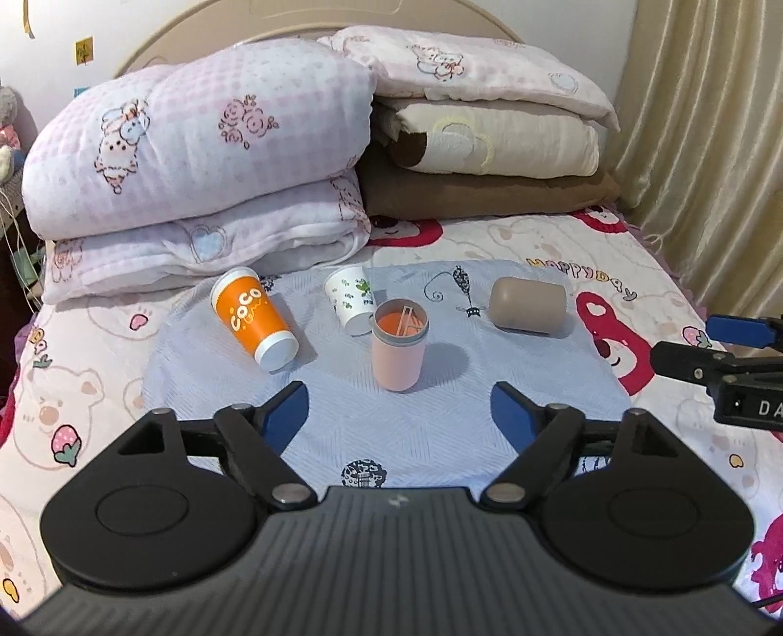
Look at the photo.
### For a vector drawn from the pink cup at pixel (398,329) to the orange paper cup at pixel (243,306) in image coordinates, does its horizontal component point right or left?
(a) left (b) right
(a)

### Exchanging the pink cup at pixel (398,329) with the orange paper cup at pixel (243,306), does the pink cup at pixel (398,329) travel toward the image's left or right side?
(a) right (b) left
(b)

